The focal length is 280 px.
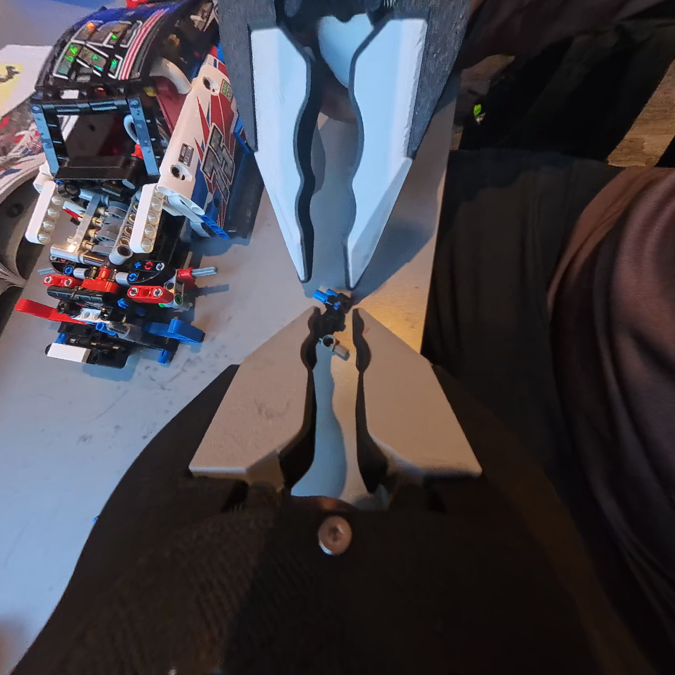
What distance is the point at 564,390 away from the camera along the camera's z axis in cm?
20.1

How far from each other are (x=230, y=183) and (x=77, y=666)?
209 mm

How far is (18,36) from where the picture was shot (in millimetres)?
322

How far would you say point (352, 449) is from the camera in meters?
0.144

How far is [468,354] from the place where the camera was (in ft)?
0.764

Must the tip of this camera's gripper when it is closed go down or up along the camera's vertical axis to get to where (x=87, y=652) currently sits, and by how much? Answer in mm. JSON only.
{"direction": "down", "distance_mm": 57}

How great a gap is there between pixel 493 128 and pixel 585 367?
0.794 meters

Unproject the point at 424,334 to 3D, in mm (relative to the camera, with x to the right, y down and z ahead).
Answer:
(80, -3, 258)

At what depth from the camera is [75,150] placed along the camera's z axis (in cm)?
18.5

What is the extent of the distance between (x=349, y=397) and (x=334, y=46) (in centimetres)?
16.1

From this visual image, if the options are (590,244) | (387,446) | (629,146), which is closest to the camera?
(387,446)

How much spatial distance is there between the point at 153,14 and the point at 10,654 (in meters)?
0.343

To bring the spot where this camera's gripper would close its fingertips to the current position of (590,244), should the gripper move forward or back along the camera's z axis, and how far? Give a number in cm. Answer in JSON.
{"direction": "forward", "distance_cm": 6.0}

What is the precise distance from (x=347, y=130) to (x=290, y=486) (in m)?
0.228

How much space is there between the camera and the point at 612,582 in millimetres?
174

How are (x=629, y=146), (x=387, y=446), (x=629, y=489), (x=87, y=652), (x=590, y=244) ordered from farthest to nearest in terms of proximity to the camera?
(x=629, y=146)
(x=590, y=244)
(x=629, y=489)
(x=387, y=446)
(x=87, y=652)

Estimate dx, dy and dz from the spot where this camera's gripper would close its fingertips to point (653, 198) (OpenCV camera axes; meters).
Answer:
(0.188, -0.067, 0.016)

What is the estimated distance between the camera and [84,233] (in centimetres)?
16.9

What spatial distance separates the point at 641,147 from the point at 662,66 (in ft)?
1.729

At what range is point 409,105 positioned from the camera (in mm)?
107

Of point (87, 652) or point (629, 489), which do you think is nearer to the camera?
point (87, 652)

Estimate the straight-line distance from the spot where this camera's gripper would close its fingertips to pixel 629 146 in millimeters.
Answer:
1316

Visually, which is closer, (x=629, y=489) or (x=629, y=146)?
(x=629, y=489)

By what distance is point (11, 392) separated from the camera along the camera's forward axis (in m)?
0.188

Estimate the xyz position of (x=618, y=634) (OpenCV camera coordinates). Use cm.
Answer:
(4.2, 4.5, 4.3)

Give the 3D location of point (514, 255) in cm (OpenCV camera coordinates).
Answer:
(15.0, -7.0, 24.1)

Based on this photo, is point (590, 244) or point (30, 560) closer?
point (30, 560)
